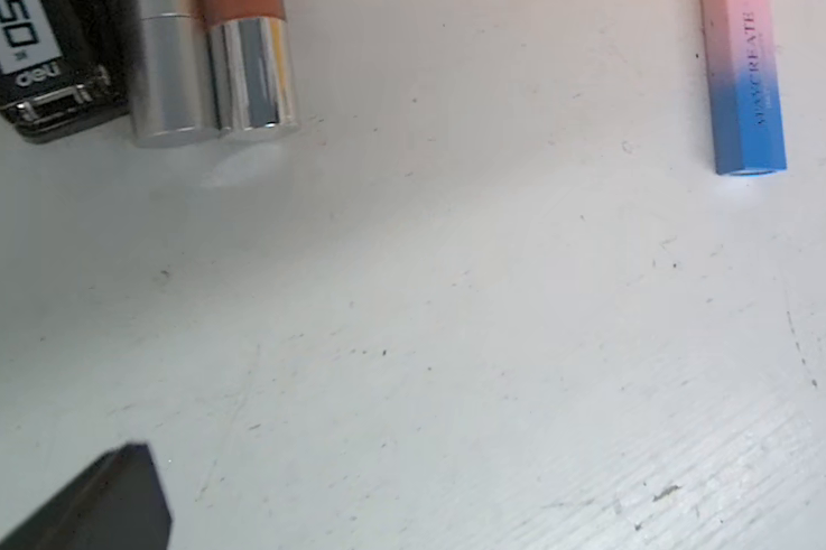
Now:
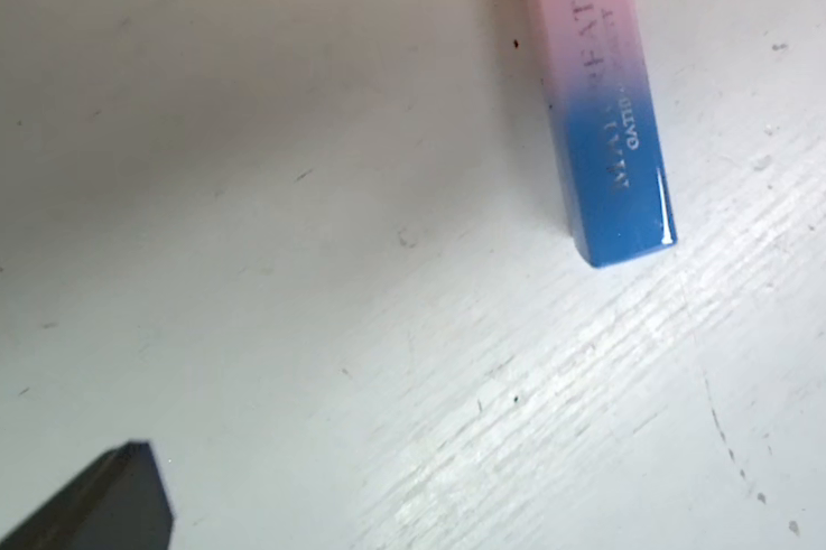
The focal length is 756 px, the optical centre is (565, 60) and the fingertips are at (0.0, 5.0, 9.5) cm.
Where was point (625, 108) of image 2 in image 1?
[767, 84]
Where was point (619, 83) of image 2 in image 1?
[764, 71]
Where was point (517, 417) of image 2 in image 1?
[672, 277]
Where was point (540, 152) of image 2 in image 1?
[701, 118]
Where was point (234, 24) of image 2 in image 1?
[559, 5]
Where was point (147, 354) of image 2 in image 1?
[478, 172]
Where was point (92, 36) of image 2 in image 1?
out of view
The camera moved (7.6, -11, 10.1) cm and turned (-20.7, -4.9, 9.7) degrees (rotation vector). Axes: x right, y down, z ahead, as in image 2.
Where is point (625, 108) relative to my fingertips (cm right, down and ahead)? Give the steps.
In image 1: (767, 84)
Lens distortion: small
Without the rotation = (767, 84) rotated by (20.7, 4.9, -9.7) degrees = (831, -246)
Disparity in y = -246 - 108 = -354 px
Pixels from centre = -246 - 60 = -306 px
Depth = (focal length * move down - pixels from centre * move ahead) / disparity = (756 * (-11) - (-306) * 10.1) / (-354) = (-8316 - (-3090.6)) / (-354) = -5225.4 / (-354) = 14.8 cm
Right of the camera = (x - centre x) * depth / focal length = (625 - 565) * 14.8 / 756 = 1.2 cm
Down from the camera = (y - centre y) * depth / focal length = (108 - 60) * 14.8 / 756 = 0.9 cm
From the fingertips = (right, down, depth) - fingertips = (1.2, 0.9, 14.8) - (0.0, 5.0, 9.5) = (1.2, -4.1, 5.3) cm
Between the fingers? no
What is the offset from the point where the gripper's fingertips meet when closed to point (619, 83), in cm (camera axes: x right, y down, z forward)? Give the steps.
In image 1: (764, 71)
Lens distortion: small
Without the rotation = (764, 71) rotated by (20.7, 4.9, -9.7) degrees = (827, -260)
Disparity in y = -260 - 83 = -343 px
Pixels from centre = -260 - 60 = -320 px
Depth = (focal length * move down - pixels from centre * move ahead) / disparity = (756 * (-11) - (-320) * 10.1) / (-343) = (-8316 - (-3232)) / (-343) = -5084 / (-343) = 14.8 cm
Right of the camera = (x - centre x) * depth / focal length = (619 - 565) * 14.8 / 756 = 1.1 cm
Down from the camera = (y - centre y) * depth / focal length = (83 - 60) * 14.8 / 756 = 0.5 cm
From the fingertips = (right, down, depth) - fingertips = (1.1, 0.5, 14.8) - (0.0, 5.0, 9.5) = (1.1, -4.5, 5.3) cm
Between the fingers? no
